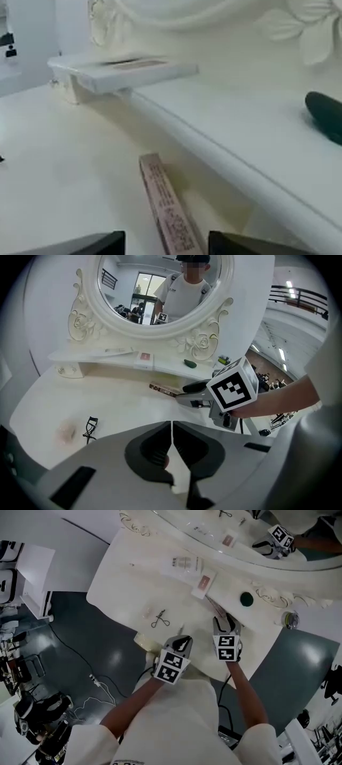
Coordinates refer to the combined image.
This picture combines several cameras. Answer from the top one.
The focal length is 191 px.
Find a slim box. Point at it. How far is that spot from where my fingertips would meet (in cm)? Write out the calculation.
Where the fingertips would meet: at (152, 228), depth ≈ 10.7 cm
Slim box: at (172, 214), depth ≈ 13.6 cm
Forward = object depth - fingertip depth = 13.6 - 10.7 = 2.9 cm
Right of the fingertips ≈ 1.3 cm
Down from the fingertips ≈ 0.3 cm
Distance = sqrt(forward^2 + right^2 + down^2) = sqrt(2.9^2 + 1.3^2 + 0.3^2) = 3.2 cm
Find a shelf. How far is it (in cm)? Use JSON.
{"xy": [271, 161], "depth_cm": 7.7}
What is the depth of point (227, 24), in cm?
17.6
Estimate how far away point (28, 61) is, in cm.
92.4
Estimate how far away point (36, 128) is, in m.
0.300
